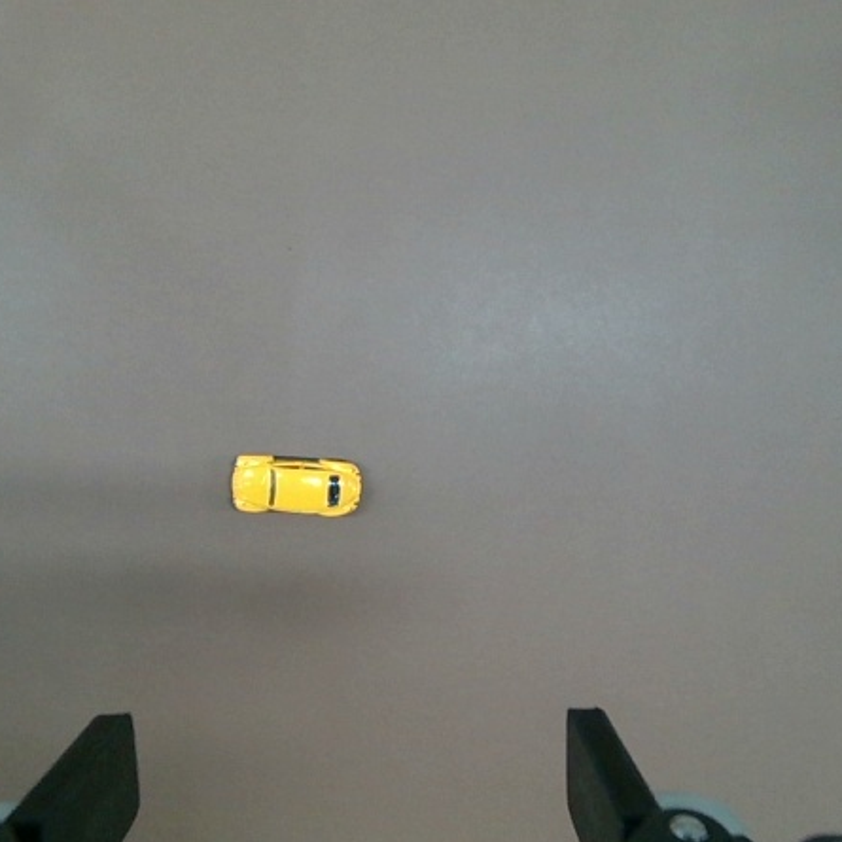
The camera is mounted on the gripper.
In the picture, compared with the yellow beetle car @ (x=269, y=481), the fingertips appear lower.
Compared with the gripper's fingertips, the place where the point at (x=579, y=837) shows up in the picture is lower.
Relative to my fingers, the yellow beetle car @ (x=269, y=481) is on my left.
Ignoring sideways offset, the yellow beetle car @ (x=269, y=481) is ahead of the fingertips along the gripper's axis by 0.42 m.
